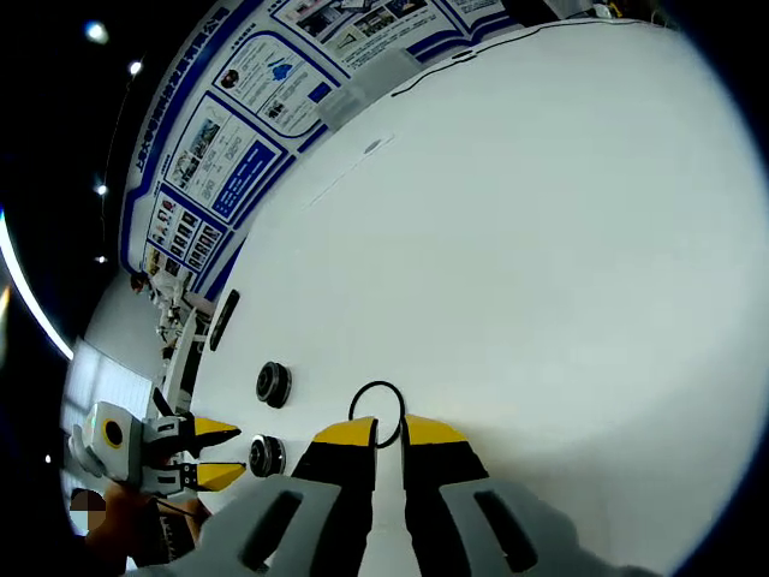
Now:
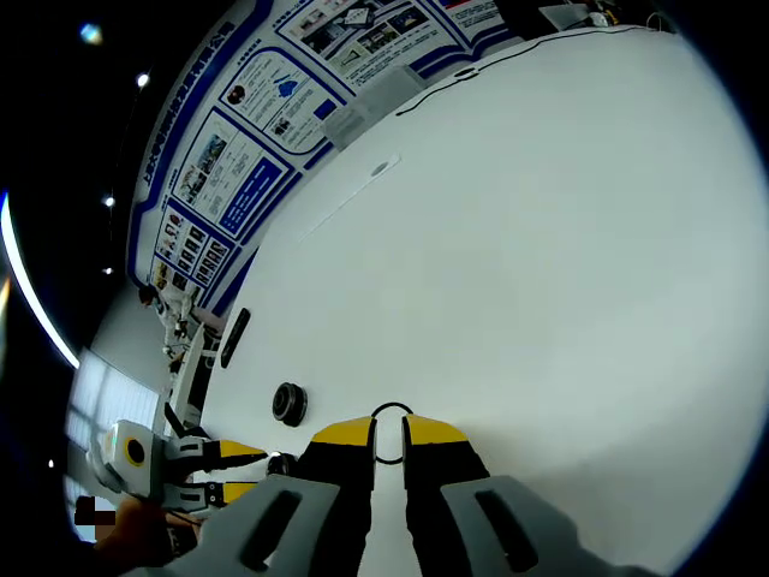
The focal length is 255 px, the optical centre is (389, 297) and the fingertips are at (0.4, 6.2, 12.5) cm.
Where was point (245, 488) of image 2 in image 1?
[222, 470]
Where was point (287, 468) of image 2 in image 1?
[270, 452]
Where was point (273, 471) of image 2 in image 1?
[256, 457]
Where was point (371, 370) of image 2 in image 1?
[358, 348]
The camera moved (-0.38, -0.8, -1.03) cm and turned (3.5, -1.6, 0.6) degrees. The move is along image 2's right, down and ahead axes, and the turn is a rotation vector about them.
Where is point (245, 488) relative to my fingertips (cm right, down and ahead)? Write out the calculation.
In image 1: (222, 470)
Lens distortion: too large to triangulate
Depth by eye ≈ 14.4 cm
Right of the camera ≈ -12.2 cm
Down from the camera ≈ 16.2 cm
Offset = (right, down, depth) − fingertips = (-12.2, 16.2, 14.4) − (0.4, 6.2, 12.5) = (-12.6, 10.0, 1.9) cm
Would the fingertips close on that exact spot? no
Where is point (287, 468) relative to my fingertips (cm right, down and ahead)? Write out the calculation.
In image 1: (270, 452)
Lens distortion: too large to triangulate
Depth by eye ≈ 17.1 cm
Right of the camera ≈ -8.8 cm
Down from the camera ≈ 14.8 cm
Offset = (right, down, depth) − fingertips = (-8.8, 14.8, 17.1) − (0.4, 6.2, 12.5) = (-9.2, 8.6, 4.6) cm
Would the fingertips close on that exact spot? no
